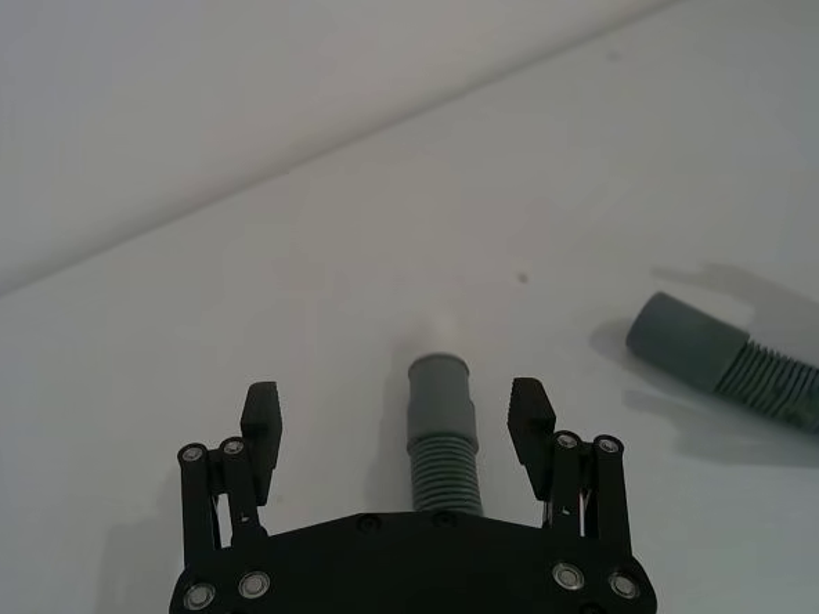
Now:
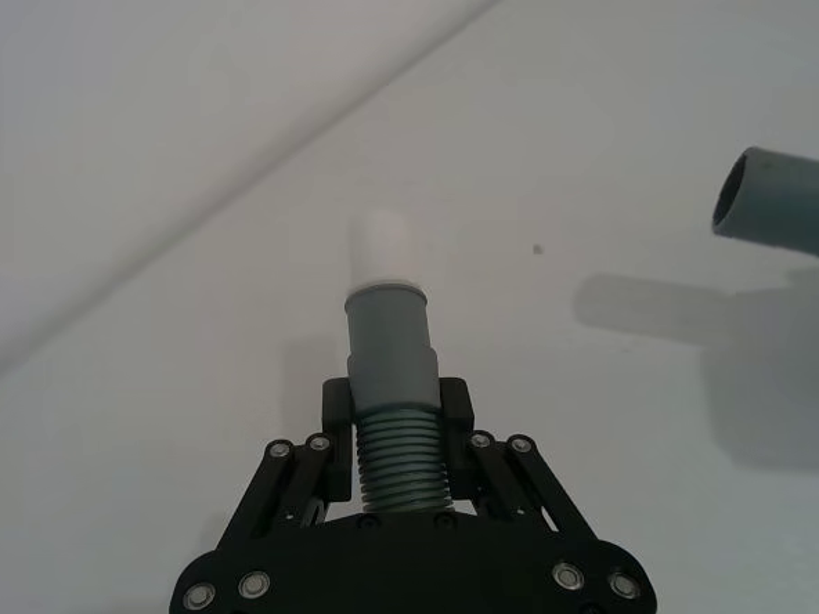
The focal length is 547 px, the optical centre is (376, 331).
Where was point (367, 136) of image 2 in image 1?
[418, 203]
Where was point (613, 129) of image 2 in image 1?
[620, 231]
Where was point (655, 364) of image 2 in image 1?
[625, 416]
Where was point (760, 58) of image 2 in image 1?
[749, 198]
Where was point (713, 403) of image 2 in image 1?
[668, 453]
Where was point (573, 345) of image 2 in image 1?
[561, 390]
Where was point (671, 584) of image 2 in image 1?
hidden
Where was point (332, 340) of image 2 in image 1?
[367, 354]
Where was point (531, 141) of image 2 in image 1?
[551, 230]
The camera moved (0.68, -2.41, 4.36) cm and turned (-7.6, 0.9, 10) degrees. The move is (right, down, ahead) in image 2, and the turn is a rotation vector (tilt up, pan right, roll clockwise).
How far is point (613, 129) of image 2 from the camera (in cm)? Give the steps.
In image 1: (620, 231)
Lens distortion: small
Without the rotation = (620, 231) rotated by (7.6, -0.9, -10) degrees = (591, 113)
Shift in x = 591 - 613 = -22 px
Pixels from centre = 591 - 376 = 215 px
Depth = (focal length * move right - pixels from centre * move ahead) / shift = (547 * 0.68 - 215 * 4.36) / (-22) = (371.96 - 937.4) / (-22) = -565.44 / (-22) = 25.7 cm
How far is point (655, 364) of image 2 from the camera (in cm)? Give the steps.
In image 1: (625, 416)
Lens distortion: small
Without the rotation = (625, 416) rotated by (7.6, -0.9, -10) degrees = (618, 300)
Shift in y = 300 - 364 = -64 px
Pixels from centre = 300 - 331 = -31 px
Depth = (focal length * move down - pixels from centre * move ahead) / shift = (547 * (-2.41) - (-31) * 4.36) / (-64) = (-1318.27 - (-135.16)) / (-64) = -1183.11 / (-64) = 18.5 cm
